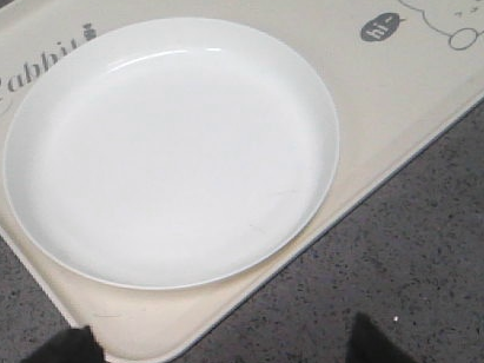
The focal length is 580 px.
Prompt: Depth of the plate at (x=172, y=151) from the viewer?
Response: About 33.5 cm from the camera.

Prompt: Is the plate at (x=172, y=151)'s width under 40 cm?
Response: Yep.

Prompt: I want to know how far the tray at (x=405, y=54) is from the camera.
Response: Somewhere near 36.0 cm.

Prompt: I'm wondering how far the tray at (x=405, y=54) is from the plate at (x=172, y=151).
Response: That's roughly 15.8 cm.

